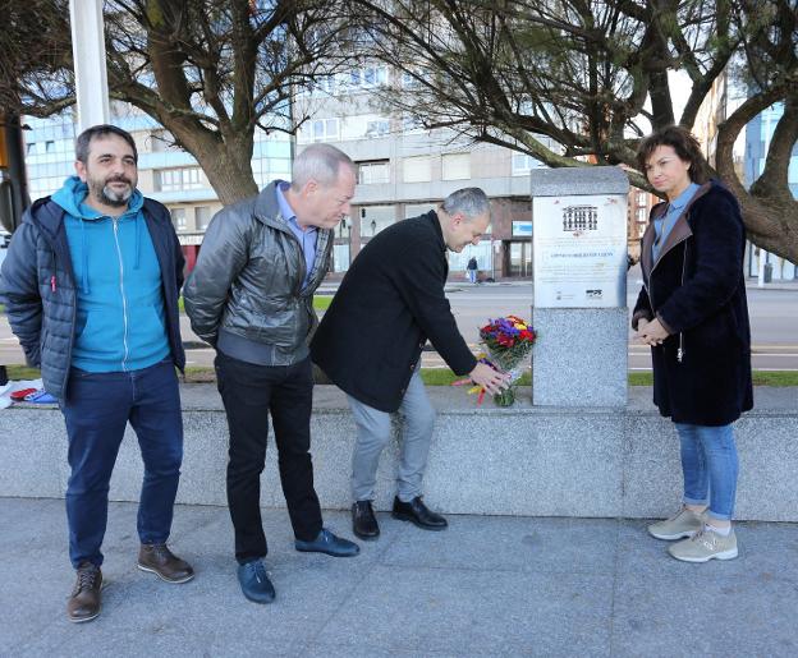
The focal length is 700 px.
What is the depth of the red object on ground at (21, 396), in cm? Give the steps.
Opposite edges: (9, 397), (36, 390)
Real size ≈ 18.2 cm
Size in the image = sqrt((36 - 9)^2 + (397 - 390)^2) = 28 px
Depth = focal length * real size / size in the image = 700 * 18.2 / 28 = 455.0 cm
